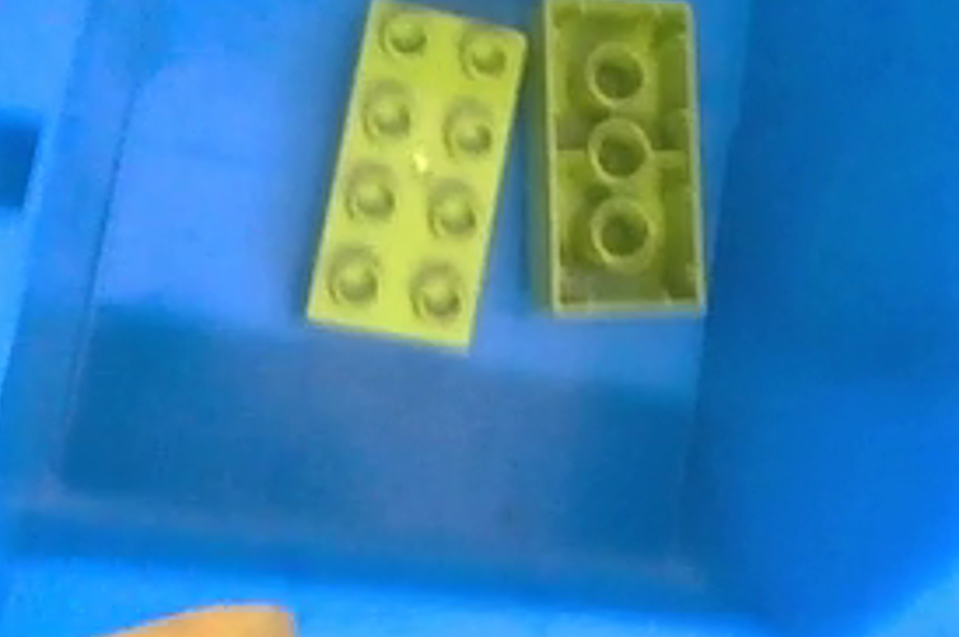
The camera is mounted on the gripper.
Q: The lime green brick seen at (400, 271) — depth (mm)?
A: 262 millimetres.
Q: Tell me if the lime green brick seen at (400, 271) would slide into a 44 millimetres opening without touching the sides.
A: yes
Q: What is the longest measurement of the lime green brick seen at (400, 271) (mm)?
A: It measures roughly 63 millimetres.
